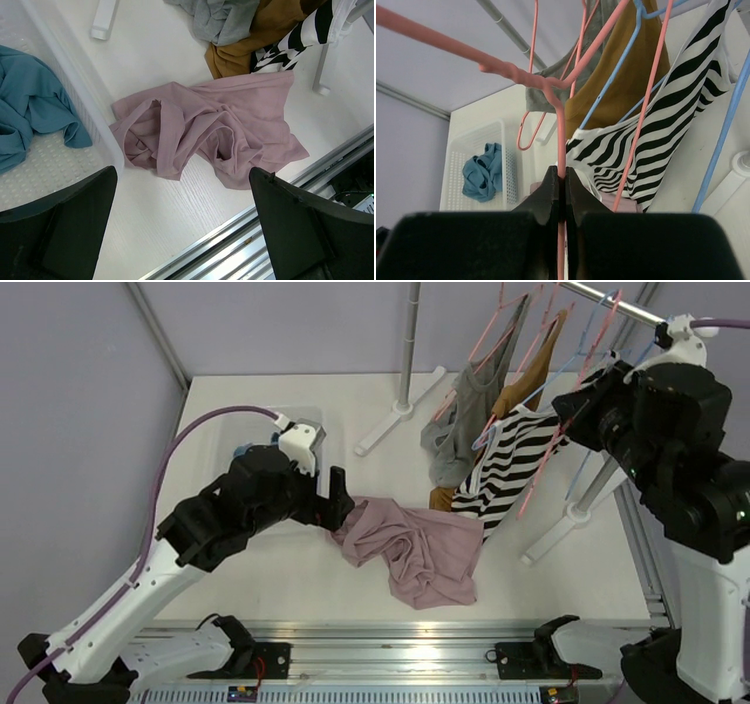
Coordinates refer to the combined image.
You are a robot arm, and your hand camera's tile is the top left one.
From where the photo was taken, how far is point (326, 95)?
51.4cm

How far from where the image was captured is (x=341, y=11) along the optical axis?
0.261 meters

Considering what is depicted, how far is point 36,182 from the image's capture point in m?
0.373

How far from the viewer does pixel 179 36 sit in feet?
1.532

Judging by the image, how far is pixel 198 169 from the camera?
16.97 inches

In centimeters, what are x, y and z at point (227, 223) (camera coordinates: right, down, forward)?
(7.5, 15.3, 42.6)

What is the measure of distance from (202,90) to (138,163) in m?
0.182

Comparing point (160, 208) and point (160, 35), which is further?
point (160, 35)

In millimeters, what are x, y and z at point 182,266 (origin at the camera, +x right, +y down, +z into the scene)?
(-9, 221, 400)

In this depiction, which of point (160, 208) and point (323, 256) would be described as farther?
point (160, 208)

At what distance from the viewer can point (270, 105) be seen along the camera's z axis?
0.441m

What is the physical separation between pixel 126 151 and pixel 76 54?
8.18 inches

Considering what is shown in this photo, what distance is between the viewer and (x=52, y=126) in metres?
0.346

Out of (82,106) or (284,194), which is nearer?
(284,194)

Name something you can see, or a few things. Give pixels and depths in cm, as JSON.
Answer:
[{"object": "white perforated plastic basket", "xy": [47, 169], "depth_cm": 37.9}, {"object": "white table", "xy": [176, 216], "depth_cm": 41.0}]

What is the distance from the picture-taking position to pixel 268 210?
0.386 feet

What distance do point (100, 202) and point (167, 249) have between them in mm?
320

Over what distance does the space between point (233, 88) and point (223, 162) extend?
5.62 inches
